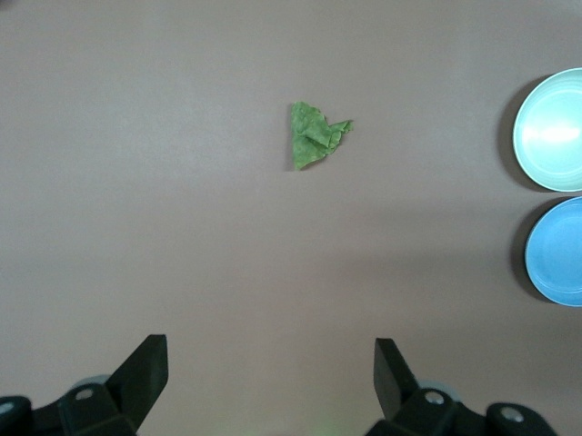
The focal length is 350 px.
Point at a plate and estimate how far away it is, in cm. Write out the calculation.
Pixel: (548, 122)
Edges: (547, 78), (547, 187)
Apparent size = 187 - 78 = 109 px
Actual size ≈ 18.0 cm
Depth = focal length * actual size / apparent size = 350 * 18.0 / 109 = 57.8 cm
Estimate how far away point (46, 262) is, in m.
0.649
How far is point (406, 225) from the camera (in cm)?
63.0
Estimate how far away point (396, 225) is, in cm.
63.0
